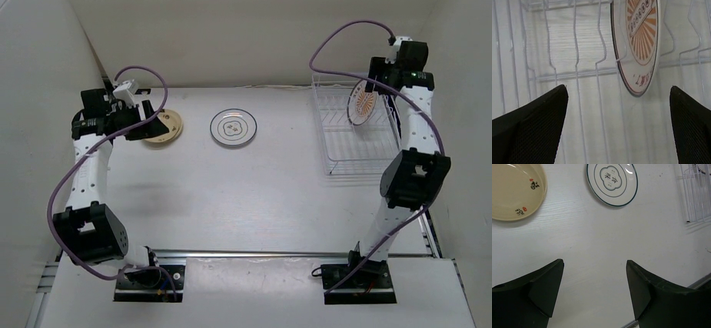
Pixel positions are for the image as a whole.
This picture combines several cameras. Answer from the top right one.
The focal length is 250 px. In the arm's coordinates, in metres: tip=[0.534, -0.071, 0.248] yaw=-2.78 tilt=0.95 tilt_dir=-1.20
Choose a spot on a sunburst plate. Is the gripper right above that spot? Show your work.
Sunburst plate: pixel (638, 16)
Where the gripper would land: (626, 84)
Gap right in the image ≈ 0.014 m
Gap up in the image ≈ 0.080 m
Image right, in the arm's axes = (cos(yaw), sin(yaw)) = (cos(-2.78), sin(-2.78)) = (-0.935, -0.354)
Image up, in the arm's axes = (-sin(yaw), cos(yaw)) = (0.354, -0.935)
Move = gap right * image right + gap up * image up = 0.014 * (-0.935, -0.354) + 0.080 * (0.354, -0.935) = (0.015, -0.080) m
New position = tip + move = (0.534, -0.071) + (0.015, -0.080) = (0.549, -0.151) m
Length of the move = sqrt(0.015^2 + (-0.080)^2) = 0.081 m
Lined up (within 0.02 m)? 0.081 >= 0.02, so no
